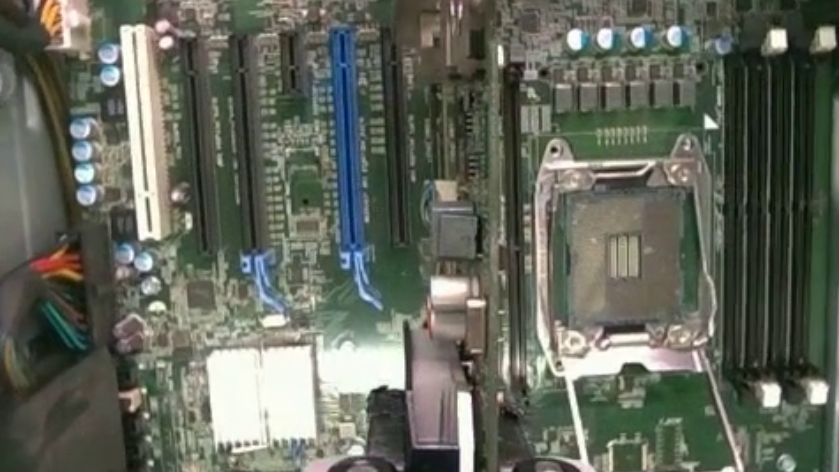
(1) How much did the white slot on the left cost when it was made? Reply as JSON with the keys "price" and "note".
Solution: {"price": null, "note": "The photo doesn't show what it cost."}
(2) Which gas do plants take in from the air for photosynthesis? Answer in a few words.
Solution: Carbon dioxide
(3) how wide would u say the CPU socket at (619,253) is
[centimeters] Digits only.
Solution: 7.4
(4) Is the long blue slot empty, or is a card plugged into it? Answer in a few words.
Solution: It's empty
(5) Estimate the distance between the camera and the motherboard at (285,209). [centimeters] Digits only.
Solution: 29.3
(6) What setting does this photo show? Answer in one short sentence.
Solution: It shows the inside of an open computer, with green circuit boards and wiring.
